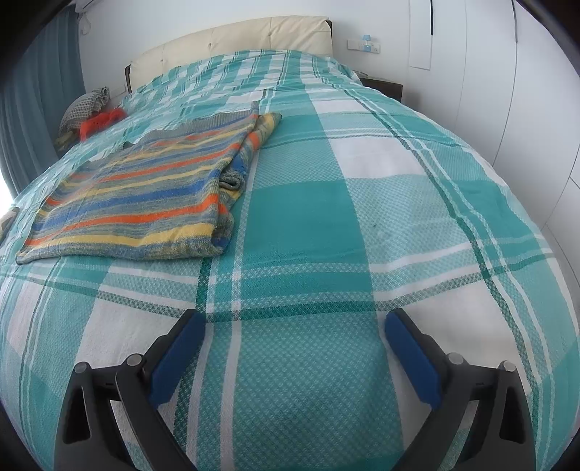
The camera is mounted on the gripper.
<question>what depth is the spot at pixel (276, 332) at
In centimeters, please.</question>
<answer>Approx. 8.7 cm</answer>
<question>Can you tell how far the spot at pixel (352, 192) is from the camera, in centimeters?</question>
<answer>Approx. 14.7 cm</answer>
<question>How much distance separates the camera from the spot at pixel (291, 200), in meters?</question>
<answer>Approx. 0.145 m</answer>
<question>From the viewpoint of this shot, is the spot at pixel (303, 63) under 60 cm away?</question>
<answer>No</answer>
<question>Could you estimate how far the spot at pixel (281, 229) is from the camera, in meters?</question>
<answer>Approx. 0.127 m</answer>
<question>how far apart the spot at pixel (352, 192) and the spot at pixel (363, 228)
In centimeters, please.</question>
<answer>Approx. 3.6 cm</answer>
